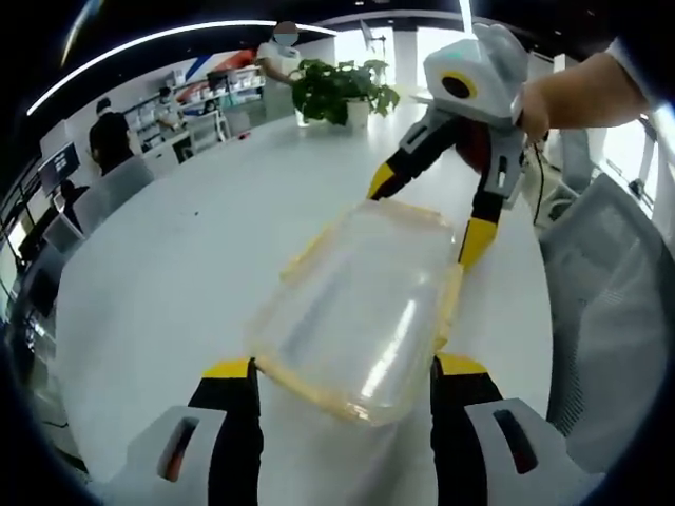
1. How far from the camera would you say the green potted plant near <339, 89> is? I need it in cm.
53.6 cm
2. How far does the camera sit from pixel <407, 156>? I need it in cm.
19.0 cm
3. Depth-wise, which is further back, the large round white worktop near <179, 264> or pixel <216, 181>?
pixel <216, 181>
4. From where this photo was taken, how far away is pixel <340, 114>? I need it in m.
0.615 m
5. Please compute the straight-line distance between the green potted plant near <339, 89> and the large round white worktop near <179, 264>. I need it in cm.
61.6 cm
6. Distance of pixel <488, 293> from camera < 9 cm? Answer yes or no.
no
